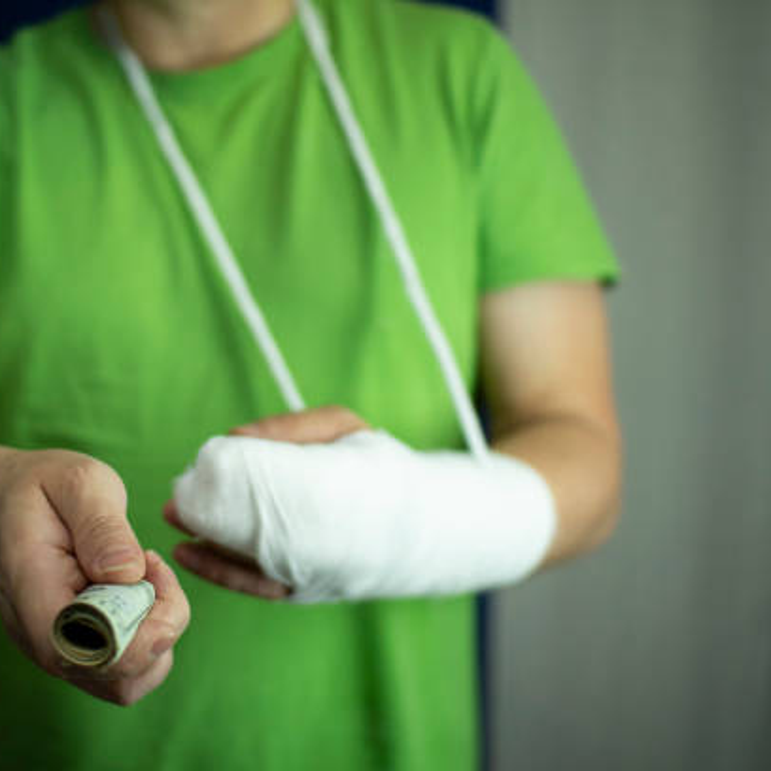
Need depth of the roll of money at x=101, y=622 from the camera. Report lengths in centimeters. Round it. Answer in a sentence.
Measured from the camera, the roll of money at x=101, y=622 is 53 centimeters away.
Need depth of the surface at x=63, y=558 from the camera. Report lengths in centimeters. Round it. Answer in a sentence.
Measured from the camera, the surface at x=63, y=558 is 59 centimeters away.
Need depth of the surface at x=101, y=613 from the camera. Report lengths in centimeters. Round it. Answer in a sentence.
Measured from the camera, the surface at x=101, y=613 is 53 centimeters away.
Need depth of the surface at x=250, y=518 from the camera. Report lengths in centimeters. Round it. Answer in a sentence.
Measured from the camera, the surface at x=250, y=518 is 72 centimeters away.
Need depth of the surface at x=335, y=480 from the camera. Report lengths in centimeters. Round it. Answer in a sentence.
Measured from the camera, the surface at x=335, y=480 is 76 centimeters away.
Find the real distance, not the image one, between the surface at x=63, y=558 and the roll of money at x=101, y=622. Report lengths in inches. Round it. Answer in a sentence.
The real-world distance between the surface at x=63, y=558 and the roll of money at x=101, y=622 is approximately 3 inches.
